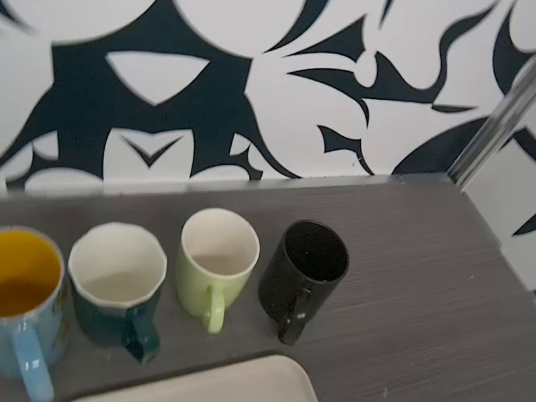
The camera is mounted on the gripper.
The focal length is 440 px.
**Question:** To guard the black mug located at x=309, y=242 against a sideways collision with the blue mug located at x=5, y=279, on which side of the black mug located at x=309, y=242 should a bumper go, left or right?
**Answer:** Left.

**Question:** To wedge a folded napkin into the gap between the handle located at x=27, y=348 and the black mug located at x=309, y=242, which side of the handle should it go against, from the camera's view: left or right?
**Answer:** Right.

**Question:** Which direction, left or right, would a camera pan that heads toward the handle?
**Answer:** Left.

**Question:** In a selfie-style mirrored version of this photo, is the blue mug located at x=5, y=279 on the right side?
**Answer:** Yes.

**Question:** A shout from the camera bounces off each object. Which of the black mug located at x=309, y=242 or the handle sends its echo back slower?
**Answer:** The black mug.

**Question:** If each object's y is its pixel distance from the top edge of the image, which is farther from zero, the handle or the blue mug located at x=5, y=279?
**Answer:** The handle.

